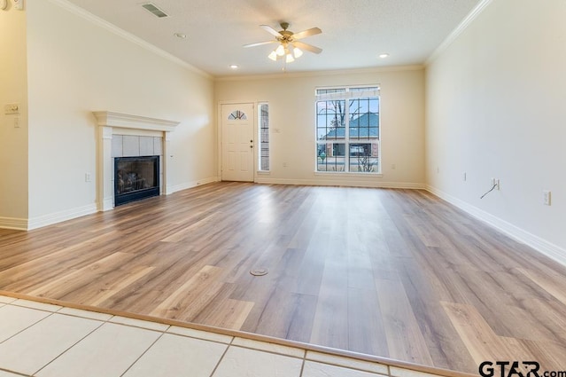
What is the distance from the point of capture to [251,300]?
1.69 m

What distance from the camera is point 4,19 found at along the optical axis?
127 inches

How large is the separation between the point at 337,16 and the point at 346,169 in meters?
3.74

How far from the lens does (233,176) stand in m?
7.76

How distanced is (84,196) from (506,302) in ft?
15.2

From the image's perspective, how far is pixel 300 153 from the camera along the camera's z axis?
7.25 metres

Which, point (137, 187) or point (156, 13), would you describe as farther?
point (137, 187)

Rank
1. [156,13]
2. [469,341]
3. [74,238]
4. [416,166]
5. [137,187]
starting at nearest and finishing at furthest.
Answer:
[469,341] < [74,238] < [156,13] < [137,187] < [416,166]

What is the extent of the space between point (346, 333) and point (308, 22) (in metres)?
4.20

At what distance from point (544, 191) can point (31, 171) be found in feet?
16.9

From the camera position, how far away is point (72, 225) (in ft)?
11.2

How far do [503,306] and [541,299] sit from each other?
29cm

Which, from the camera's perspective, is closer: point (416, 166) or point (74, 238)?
point (74, 238)

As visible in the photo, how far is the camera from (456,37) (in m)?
4.53

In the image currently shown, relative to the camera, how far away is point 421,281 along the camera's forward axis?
1.92 meters

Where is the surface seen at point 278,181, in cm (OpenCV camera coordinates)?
(-11, -18, 743)

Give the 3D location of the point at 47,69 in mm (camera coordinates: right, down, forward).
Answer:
(-2747, -1384, 3420)

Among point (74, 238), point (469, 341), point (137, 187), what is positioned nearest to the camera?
point (469, 341)

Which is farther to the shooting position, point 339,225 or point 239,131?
point 239,131

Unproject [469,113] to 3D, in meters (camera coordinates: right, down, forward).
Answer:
(2.58, -1.04, 4.04)

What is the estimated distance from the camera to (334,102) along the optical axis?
7.06 metres

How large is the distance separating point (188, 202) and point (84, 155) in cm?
157

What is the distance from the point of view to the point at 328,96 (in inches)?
276
